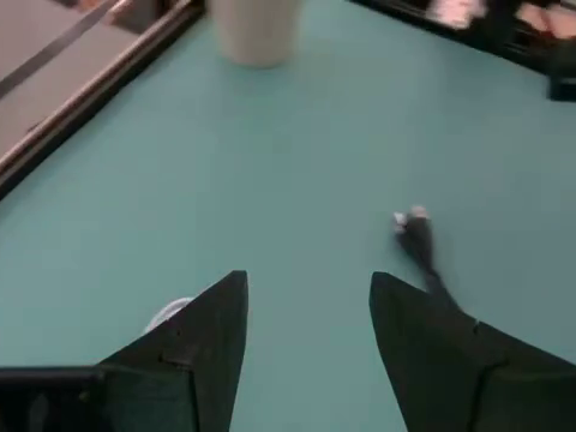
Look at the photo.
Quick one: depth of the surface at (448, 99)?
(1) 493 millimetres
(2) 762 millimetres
(1) 493 millimetres
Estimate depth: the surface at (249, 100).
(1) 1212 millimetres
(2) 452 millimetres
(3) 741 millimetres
(2) 452 millimetres
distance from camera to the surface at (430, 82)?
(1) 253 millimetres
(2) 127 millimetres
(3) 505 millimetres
(3) 505 millimetres
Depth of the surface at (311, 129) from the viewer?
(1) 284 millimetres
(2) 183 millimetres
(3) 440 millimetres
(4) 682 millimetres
(3) 440 millimetres
